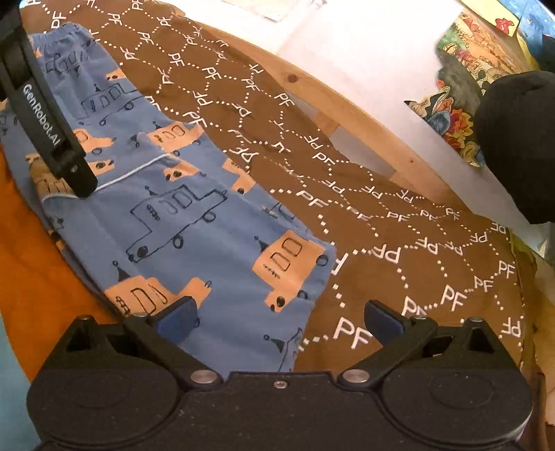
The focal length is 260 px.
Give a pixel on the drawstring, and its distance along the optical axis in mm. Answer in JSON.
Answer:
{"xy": [138, 170], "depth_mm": 183}

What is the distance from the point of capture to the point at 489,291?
0.823 ft

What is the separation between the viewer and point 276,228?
0.733 feet

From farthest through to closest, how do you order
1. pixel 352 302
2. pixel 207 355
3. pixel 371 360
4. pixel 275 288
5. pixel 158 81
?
pixel 158 81, pixel 352 302, pixel 275 288, pixel 207 355, pixel 371 360

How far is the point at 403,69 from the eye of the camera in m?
0.45

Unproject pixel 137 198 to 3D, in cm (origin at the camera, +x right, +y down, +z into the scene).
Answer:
(-10.7, -3.1, 17.1)

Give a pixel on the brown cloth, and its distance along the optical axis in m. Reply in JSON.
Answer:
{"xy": [398, 222], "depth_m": 0.328}

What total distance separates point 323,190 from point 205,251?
20.2cm

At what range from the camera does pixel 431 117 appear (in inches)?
18.32

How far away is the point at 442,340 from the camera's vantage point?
74 mm

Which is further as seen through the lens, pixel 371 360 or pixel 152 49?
pixel 152 49

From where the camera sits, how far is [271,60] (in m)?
0.45

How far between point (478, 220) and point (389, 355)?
0.45m

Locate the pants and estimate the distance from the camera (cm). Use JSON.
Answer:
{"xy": [194, 222], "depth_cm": 18.8}

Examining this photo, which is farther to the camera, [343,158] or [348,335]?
[343,158]

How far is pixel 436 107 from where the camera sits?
17.90 inches

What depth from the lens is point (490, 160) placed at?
298 millimetres

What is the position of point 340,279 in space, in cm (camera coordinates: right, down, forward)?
(5.5, 3.7, 23.2)

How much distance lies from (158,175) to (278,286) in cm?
13.1

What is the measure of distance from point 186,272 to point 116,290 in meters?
0.05
